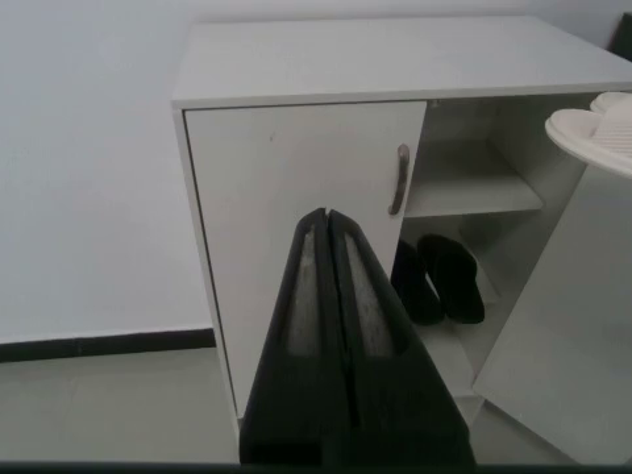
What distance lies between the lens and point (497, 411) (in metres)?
0.892

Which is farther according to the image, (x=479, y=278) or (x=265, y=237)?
(x=479, y=278)

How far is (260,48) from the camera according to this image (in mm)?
463

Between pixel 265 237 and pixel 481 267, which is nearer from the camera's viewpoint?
pixel 265 237

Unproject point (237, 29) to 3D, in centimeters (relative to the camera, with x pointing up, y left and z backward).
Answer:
(25.2, 9.6, -52.5)

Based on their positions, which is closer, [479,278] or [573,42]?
[573,42]

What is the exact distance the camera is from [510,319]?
64.3 centimetres

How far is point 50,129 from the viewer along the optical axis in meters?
0.602

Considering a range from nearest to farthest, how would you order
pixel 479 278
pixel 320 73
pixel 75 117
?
pixel 320 73
pixel 75 117
pixel 479 278

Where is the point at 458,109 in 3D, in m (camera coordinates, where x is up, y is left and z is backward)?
(0.196, -0.219, -0.686)

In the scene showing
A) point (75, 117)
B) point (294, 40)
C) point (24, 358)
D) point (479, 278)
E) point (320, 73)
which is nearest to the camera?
point (320, 73)

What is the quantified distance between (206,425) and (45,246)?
448 millimetres

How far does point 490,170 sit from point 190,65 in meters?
0.441

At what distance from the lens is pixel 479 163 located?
656 millimetres

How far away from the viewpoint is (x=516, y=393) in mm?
715

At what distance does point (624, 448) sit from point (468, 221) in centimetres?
39.8

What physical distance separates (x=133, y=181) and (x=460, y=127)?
0.522m

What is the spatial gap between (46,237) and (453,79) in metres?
0.677

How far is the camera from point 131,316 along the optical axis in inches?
34.18

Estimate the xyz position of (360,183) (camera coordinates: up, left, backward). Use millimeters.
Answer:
(54, -43, -443)

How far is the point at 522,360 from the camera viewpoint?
67.1 cm

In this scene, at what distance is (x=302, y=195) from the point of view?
43.9 cm

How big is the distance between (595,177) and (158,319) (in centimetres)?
78.2
